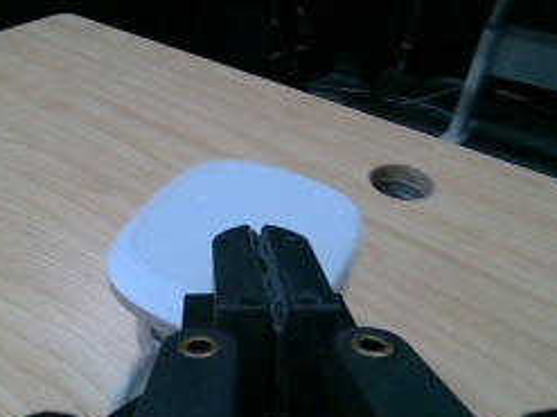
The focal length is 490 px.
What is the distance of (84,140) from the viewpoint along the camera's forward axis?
419 mm

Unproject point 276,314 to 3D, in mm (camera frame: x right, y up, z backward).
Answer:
(-1, -18, -85)

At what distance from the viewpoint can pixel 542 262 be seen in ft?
1.140

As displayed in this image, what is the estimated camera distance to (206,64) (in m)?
0.567

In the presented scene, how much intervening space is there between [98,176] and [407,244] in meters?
0.239

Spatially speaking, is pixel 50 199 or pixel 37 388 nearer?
pixel 37 388

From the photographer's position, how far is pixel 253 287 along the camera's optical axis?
86 millimetres

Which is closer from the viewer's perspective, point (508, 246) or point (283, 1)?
point (508, 246)

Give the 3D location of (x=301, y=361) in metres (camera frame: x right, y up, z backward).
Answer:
(0.003, -0.025, -0.078)

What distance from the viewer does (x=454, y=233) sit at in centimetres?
36.5

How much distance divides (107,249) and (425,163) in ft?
0.889

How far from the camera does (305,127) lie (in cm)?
46.7

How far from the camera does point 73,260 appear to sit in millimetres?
307

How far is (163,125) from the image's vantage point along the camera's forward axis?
17.82 inches

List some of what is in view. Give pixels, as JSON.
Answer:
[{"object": "lid", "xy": [190, 226]}]

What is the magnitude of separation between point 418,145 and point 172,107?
0.233 meters

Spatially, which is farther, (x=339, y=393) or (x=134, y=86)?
(x=134, y=86)

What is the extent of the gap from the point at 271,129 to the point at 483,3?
1.670 meters
